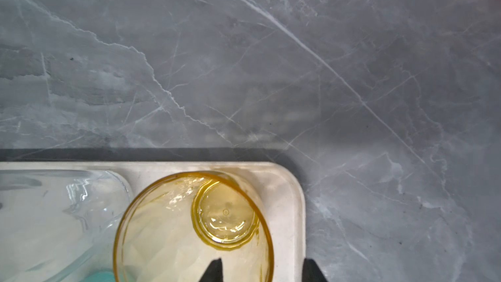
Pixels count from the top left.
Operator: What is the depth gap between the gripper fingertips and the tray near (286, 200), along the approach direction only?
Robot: approx. 0.096 metres
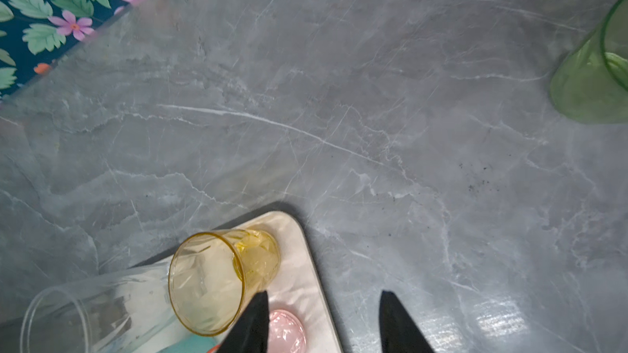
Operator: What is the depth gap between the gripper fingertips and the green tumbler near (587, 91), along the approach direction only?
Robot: approx. 0.128 metres
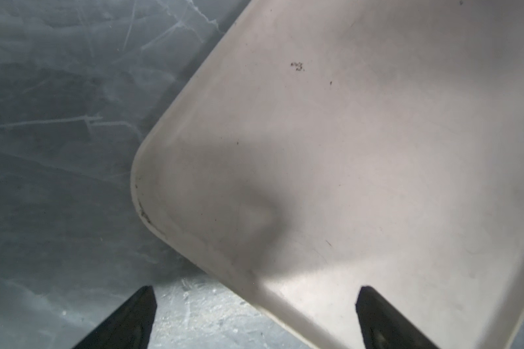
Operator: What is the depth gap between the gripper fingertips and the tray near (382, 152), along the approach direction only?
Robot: approx. 0.074 metres
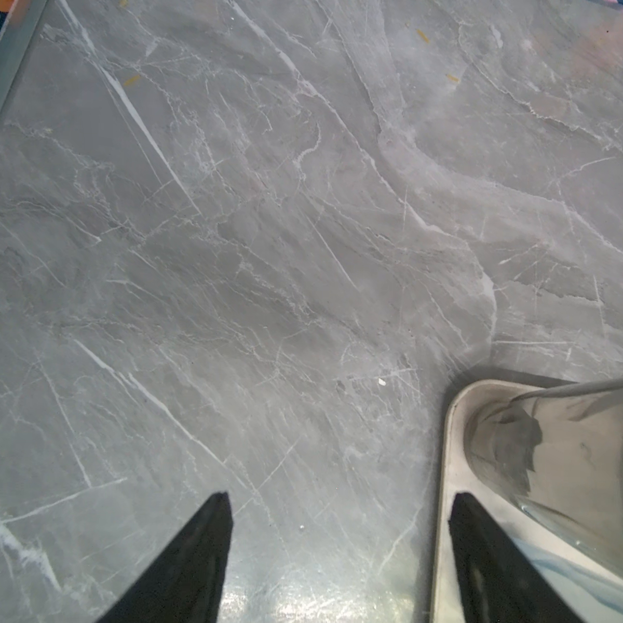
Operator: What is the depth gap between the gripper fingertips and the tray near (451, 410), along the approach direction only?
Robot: approx. 0.131 metres
